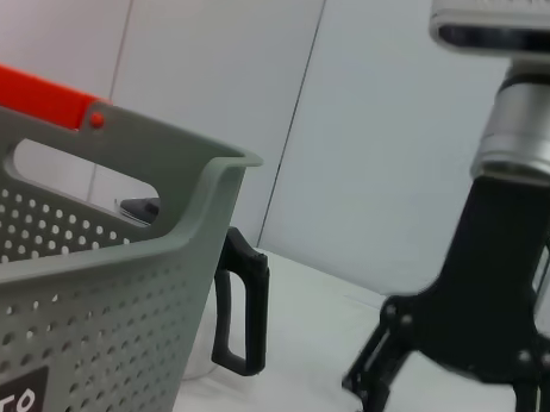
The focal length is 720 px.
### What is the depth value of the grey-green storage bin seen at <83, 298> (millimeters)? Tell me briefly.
I'd estimate 268 mm.

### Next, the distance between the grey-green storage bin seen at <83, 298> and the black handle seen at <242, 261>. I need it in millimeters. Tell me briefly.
Roughly 244 mm in a straight line.

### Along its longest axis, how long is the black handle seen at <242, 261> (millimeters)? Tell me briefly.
I make the black handle seen at <242, 261> about 101 mm.

